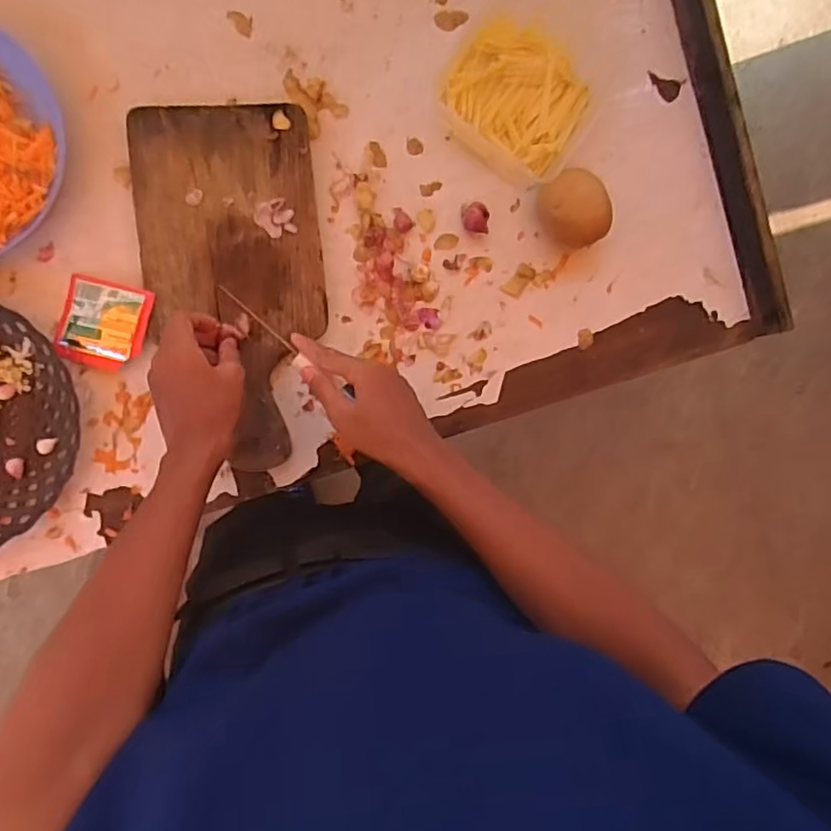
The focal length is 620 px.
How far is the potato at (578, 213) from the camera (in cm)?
65.0
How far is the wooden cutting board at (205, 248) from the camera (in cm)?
59.2
